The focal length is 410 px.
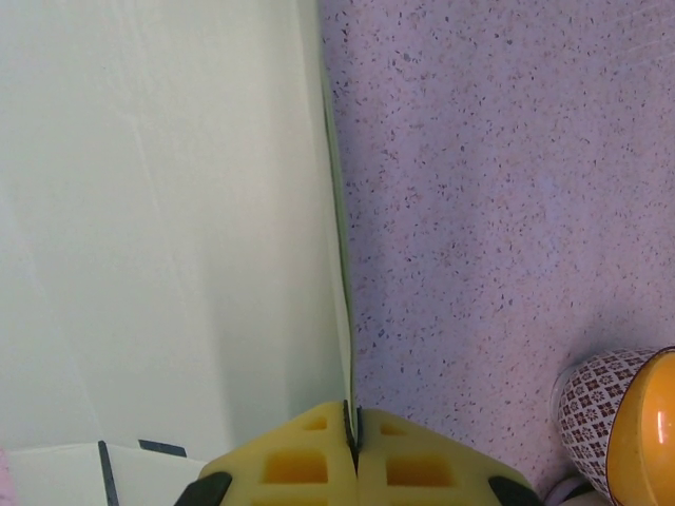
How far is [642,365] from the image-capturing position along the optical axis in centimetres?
24.4

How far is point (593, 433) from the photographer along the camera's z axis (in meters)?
0.248

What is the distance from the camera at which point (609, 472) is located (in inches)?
9.73

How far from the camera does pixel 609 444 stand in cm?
24.0

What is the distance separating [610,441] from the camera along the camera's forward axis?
24.0cm

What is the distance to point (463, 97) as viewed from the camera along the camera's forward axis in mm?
241

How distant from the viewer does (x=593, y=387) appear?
256 mm
